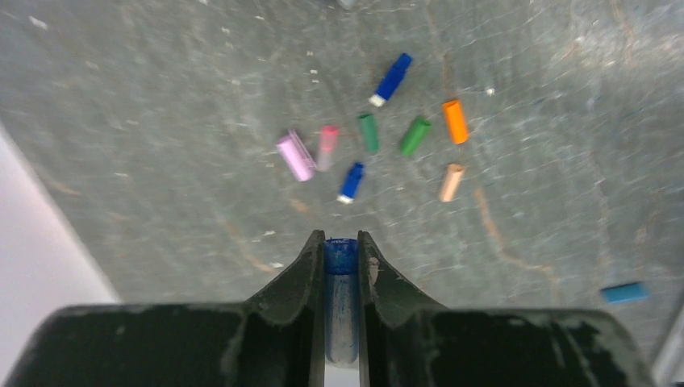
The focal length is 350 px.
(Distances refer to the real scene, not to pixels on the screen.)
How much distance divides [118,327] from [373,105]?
257 mm

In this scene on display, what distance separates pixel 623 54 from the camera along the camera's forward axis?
214mm

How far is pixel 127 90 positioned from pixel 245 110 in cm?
12.5

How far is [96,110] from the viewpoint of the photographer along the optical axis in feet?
1.156

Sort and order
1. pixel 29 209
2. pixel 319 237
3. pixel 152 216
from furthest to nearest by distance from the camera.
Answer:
1. pixel 29 209
2. pixel 152 216
3. pixel 319 237

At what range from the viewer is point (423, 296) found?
0.082m

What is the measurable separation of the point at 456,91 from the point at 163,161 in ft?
0.980

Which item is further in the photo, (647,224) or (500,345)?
(647,224)

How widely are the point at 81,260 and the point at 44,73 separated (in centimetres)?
29.3

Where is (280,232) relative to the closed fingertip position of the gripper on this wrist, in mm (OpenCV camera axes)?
(-70, 22, 226)

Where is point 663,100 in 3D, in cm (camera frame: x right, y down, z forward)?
(20.2, -6.0, 22.1)

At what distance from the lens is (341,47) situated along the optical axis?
10.10 inches

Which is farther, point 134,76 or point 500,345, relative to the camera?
point 134,76

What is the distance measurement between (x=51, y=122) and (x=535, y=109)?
1.574 feet

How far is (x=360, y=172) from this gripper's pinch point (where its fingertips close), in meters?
0.156

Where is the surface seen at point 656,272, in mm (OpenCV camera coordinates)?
(255, 64, 285)

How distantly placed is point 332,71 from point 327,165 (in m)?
0.080

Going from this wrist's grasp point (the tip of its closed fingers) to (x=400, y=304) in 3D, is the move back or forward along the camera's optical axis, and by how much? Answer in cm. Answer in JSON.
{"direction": "back", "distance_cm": 7.3}

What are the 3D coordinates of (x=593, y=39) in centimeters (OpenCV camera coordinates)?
(15.2, -9.6, 21.4)

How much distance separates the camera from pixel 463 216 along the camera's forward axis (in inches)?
12.01

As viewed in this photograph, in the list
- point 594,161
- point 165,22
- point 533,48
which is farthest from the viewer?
point 165,22

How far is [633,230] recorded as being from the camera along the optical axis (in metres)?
0.271

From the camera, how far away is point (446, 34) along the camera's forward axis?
23.4 cm

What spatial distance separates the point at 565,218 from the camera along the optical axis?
0.281 meters

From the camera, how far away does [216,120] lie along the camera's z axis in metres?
0.320

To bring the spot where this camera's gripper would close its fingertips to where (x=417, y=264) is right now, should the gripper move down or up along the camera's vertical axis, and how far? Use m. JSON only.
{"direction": "down", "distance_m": 0.051}

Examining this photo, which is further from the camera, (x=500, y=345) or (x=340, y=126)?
(x=340, y=126)
